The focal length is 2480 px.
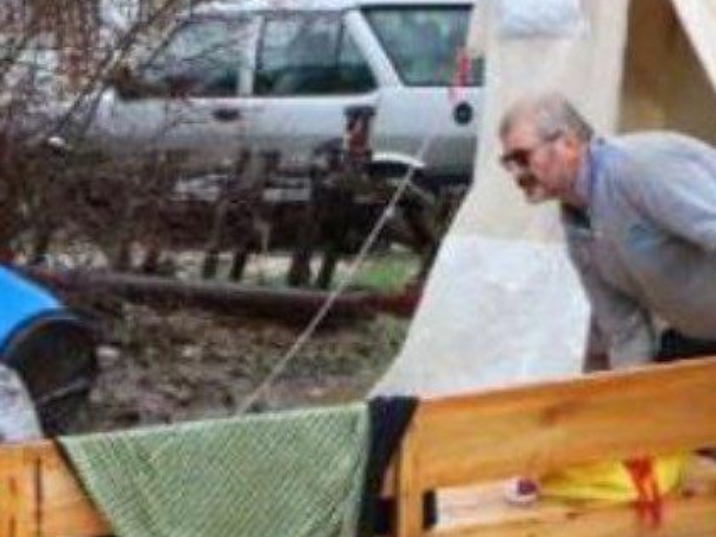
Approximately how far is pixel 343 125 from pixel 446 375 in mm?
6319

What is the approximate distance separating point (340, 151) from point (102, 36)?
3.25 meters

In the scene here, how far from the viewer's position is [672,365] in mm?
5760

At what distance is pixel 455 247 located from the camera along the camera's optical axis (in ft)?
29.3

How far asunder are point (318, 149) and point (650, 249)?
8502 mm

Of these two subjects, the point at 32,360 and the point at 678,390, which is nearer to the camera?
the point at 678,390

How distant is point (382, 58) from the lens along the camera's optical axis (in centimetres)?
1523

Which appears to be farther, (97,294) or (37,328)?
(97,294)

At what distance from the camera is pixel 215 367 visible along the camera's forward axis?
34.7 ft

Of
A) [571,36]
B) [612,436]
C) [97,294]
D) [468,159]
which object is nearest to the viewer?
[612,436]

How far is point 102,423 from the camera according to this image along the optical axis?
30.8ft

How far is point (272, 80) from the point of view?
15.4m

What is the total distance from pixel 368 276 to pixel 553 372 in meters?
4.79

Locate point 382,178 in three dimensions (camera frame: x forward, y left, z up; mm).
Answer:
(13677, -136, 496)

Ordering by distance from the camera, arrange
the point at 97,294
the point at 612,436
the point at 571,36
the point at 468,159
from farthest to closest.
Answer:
the point at 468,159
the point at 97,294
the point at 571,36
the point at 612,436

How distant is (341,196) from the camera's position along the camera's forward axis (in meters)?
12.7

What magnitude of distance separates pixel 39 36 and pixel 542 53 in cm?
261

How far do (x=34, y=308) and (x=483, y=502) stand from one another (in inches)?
134

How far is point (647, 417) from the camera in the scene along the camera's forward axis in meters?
5.77

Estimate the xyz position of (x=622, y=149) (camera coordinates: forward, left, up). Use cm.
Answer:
(594, -63, 29)

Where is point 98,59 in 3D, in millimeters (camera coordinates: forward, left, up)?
(10541, 1083, 872)

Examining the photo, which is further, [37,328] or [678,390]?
[37,328]

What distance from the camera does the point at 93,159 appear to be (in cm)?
1088
